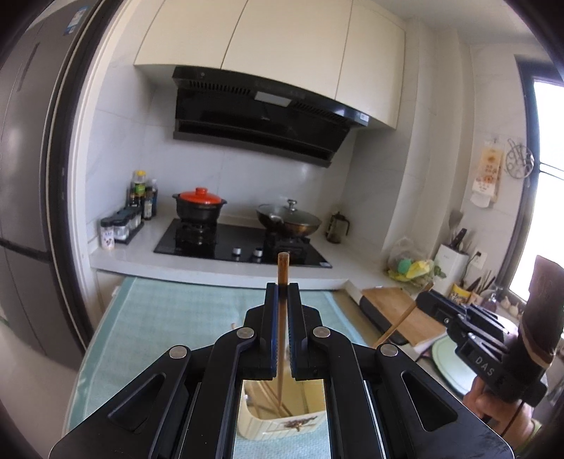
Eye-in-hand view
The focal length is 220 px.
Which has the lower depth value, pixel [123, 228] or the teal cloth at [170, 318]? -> the teal cloth at [170, 318]
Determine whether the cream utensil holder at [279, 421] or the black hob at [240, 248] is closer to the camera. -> the cream utensil holder
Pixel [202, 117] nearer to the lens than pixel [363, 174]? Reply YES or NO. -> YES
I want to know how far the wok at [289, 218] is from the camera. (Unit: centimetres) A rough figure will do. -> 94 centimeters
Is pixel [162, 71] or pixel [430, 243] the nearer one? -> pixel [162, 71]
